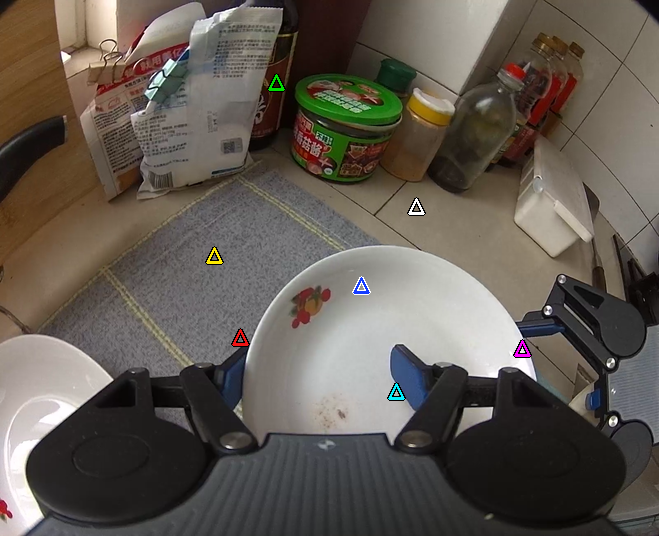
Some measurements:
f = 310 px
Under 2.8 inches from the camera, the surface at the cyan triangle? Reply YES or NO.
NO.
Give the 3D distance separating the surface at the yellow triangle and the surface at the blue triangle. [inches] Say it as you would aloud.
Five inches.
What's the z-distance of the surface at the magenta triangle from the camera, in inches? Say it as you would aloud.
Six inches.
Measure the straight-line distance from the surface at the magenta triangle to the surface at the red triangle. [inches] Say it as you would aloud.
Seven inches.
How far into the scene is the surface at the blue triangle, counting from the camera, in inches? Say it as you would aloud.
Seven inches.
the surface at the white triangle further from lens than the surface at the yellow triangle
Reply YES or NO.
YES.
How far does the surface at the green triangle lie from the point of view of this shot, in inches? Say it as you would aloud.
Nine inches.
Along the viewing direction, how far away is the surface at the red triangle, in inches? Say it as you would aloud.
Eight inches.
